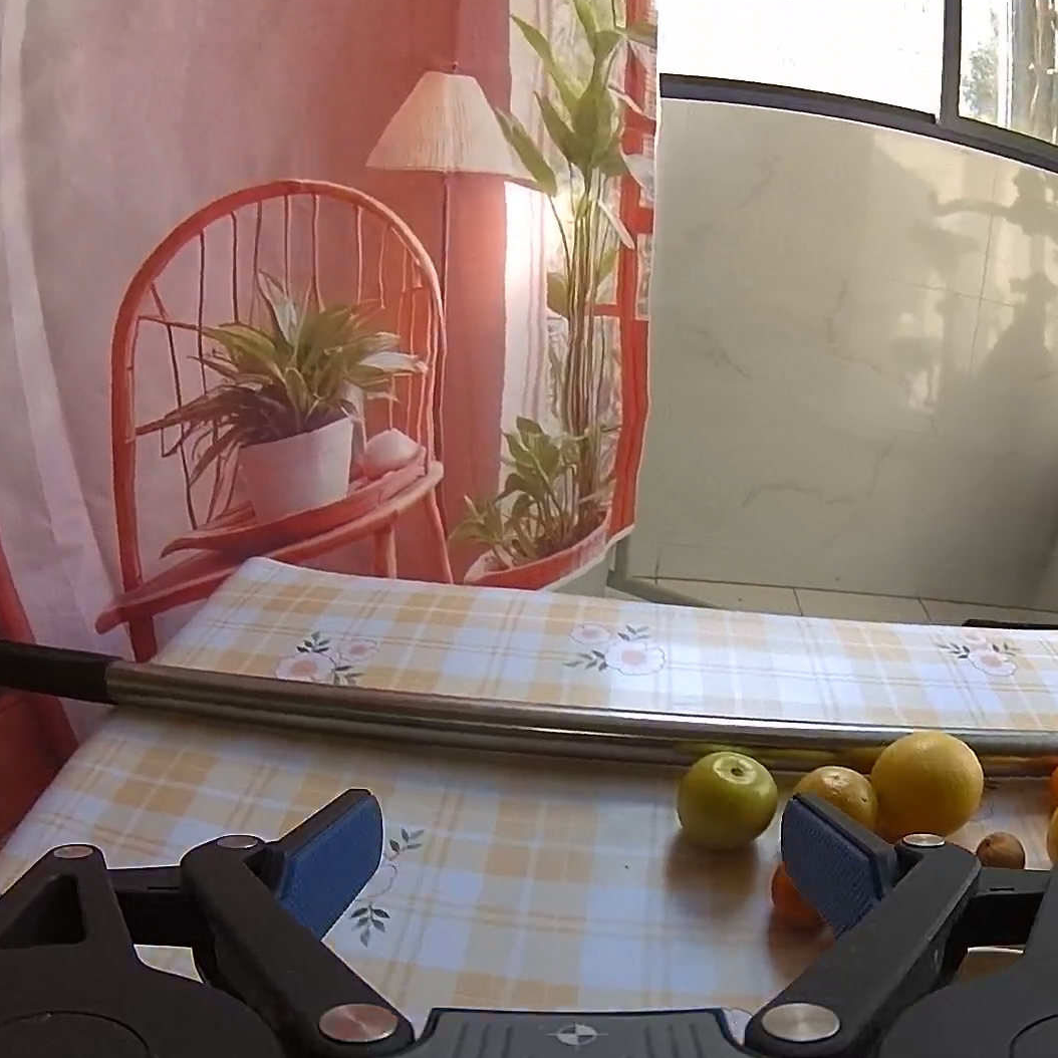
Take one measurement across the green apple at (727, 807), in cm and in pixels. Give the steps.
True span ≈ 4.6 cm
Edge pixels: (727, 751), (727, 849)
Apparent span = 849 − 751 = 98 px
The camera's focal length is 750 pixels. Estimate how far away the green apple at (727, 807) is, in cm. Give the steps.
Distance = focal length × true span ÷ apparent span = 750 × 4.6 ÷ 98 = 35.2 cm
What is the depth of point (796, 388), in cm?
134.5
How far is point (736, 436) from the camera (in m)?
1.40
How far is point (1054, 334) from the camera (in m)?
1.24
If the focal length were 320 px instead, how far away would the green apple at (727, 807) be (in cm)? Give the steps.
Distance = focal length × true span ÷ apparent span = 320 × 4.6 ÷ 98 = 15.0 cm
